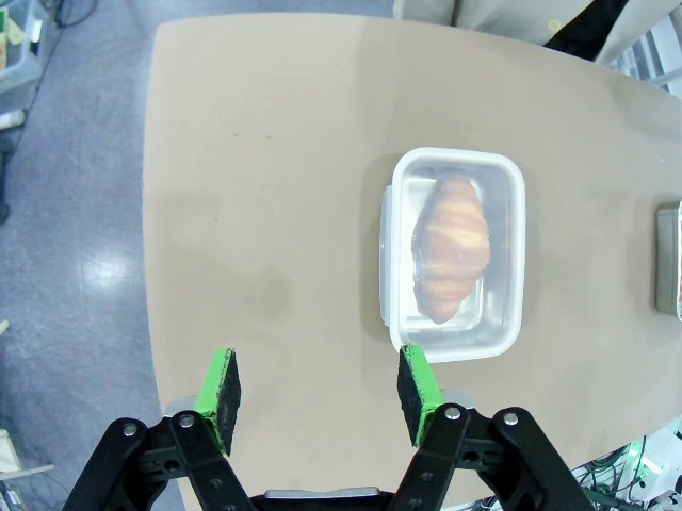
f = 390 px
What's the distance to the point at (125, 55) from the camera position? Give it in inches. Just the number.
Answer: 43.3
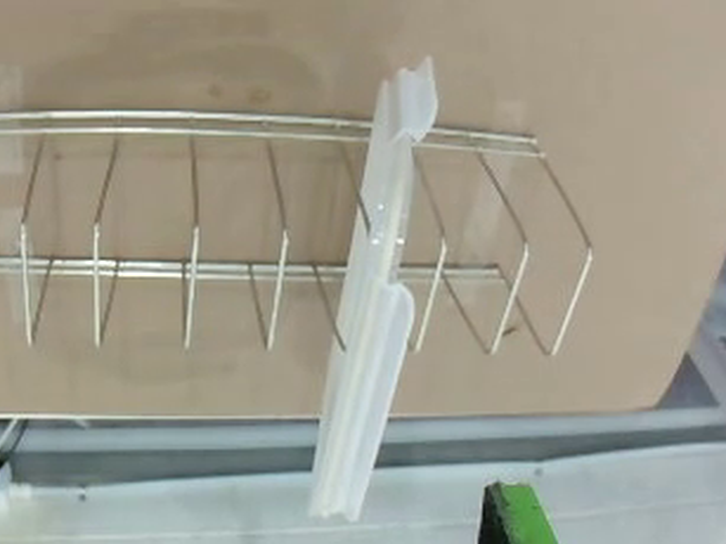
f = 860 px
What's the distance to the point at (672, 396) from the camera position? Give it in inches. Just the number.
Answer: 79.2
